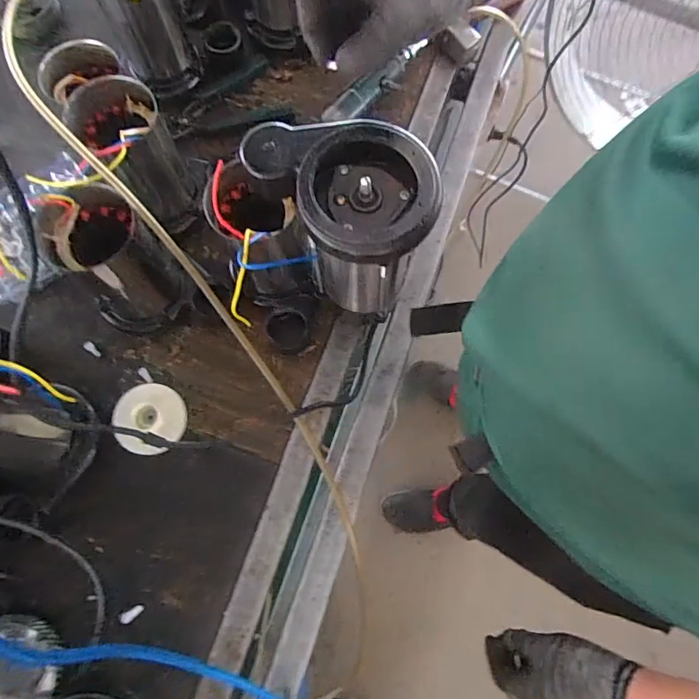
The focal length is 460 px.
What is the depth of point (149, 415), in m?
0.542
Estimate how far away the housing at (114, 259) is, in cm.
51.8
